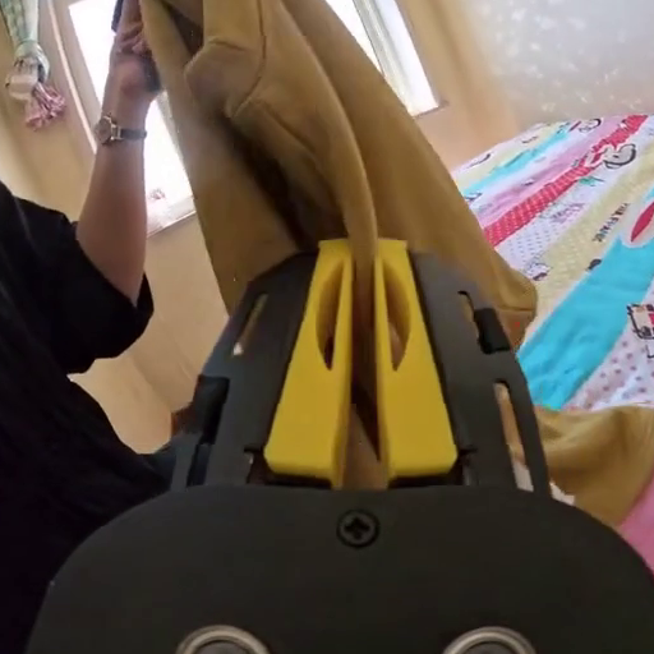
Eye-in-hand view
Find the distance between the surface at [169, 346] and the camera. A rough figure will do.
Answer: 178 centimetres, roughly.
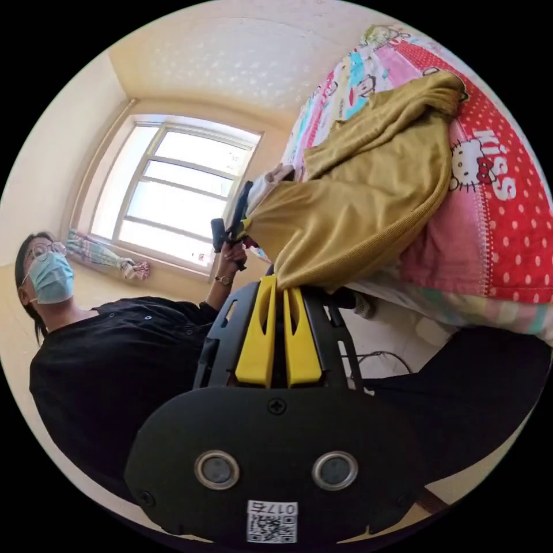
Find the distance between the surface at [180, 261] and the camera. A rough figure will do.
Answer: 161 centimetres, roughly.
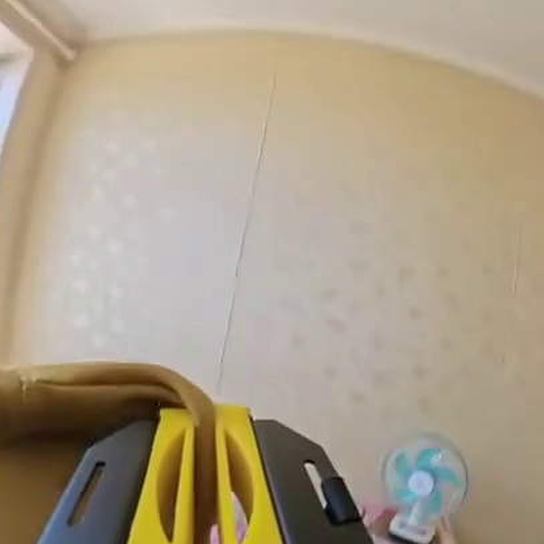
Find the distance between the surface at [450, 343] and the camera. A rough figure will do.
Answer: 169 centimetres, roughly.
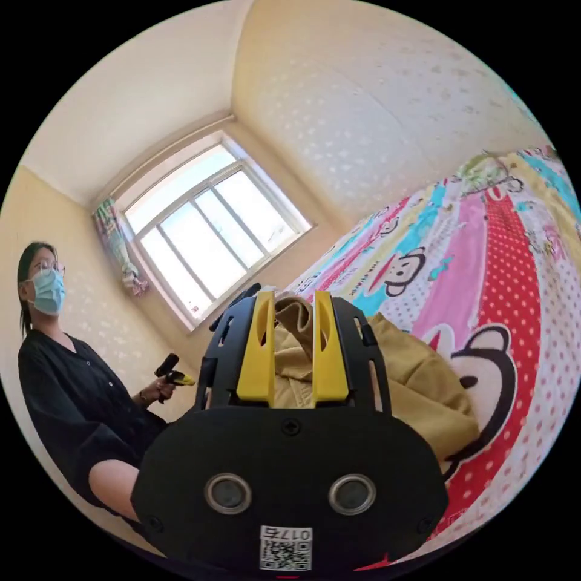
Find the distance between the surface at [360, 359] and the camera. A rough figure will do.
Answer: 7 centimetres, roughly.
